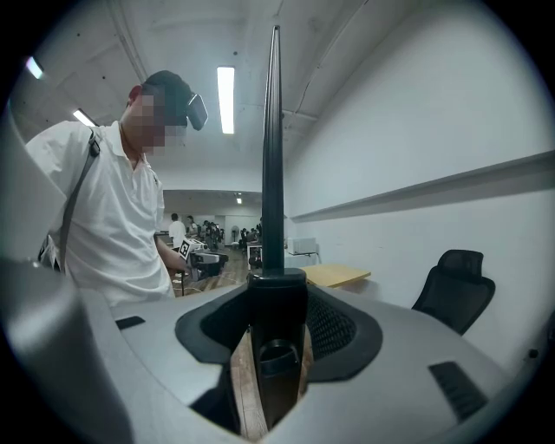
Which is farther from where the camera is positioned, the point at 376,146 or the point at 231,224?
the point at 231,224

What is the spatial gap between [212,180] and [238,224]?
85.18 inches

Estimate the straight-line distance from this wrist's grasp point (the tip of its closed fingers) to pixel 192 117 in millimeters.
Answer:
451

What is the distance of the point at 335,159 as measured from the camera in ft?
5.510

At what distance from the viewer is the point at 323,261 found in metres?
2.128

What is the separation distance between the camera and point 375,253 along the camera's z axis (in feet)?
3.935

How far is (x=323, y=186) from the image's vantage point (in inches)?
78.05

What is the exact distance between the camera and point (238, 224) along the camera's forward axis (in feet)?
15.944

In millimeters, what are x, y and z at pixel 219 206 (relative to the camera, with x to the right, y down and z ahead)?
(-2241, -533, 4681)

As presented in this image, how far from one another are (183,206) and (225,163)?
8.647ft

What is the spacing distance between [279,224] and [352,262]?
177.3cm

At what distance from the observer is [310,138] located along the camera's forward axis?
2.273 metres

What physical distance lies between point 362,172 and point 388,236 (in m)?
0.738

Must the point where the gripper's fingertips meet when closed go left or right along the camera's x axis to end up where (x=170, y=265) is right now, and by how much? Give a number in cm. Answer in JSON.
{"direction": "left", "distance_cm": 43.7}

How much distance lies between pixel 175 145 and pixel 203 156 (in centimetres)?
85.5

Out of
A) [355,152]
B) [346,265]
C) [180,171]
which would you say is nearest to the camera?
[355,152]

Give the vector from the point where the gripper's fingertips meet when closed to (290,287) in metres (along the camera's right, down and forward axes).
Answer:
(0.016, -0.002, -0.012)

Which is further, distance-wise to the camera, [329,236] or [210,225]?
[210,225]

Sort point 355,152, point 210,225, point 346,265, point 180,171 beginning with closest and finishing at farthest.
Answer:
point 355,152
point 346,265
point 180,171
point 210,225

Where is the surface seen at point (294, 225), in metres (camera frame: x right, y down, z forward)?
(0.390, 0.129, 3.365)

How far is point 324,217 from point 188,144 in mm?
3699

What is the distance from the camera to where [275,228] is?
0.115 m

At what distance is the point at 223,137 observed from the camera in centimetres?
268.1

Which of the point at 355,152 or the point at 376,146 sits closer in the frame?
the point at 376,146

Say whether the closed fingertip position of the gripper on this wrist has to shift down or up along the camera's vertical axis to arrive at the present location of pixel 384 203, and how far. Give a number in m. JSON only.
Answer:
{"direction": "up", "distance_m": 0.230}

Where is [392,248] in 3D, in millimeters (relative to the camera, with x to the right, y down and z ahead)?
(1087, 265, 1018)

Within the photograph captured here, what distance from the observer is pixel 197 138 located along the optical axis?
255.3 cm
